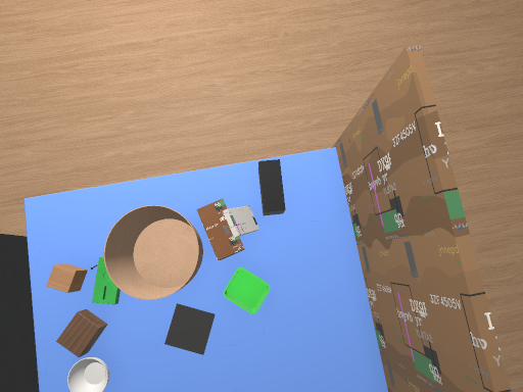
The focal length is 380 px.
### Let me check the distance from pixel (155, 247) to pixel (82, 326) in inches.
8.9

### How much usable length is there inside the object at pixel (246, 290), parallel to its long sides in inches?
3.1

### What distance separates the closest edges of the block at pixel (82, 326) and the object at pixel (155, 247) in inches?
4.7

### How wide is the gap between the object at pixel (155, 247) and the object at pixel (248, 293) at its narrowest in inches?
2.8

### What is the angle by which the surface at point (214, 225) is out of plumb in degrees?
90

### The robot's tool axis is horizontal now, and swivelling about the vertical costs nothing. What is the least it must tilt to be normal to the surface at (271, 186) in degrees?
90

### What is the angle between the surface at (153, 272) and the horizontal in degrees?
0

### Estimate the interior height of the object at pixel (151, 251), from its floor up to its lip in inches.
6.1

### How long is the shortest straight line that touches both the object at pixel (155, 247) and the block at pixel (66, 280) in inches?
4.0

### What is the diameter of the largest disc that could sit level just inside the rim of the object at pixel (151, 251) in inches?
7.2

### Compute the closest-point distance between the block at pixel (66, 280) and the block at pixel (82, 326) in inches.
1.8

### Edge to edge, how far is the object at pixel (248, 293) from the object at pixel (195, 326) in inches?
2.0

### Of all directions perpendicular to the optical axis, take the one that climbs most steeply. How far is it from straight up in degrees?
80

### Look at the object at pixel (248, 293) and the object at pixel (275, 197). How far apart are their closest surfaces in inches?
5.2

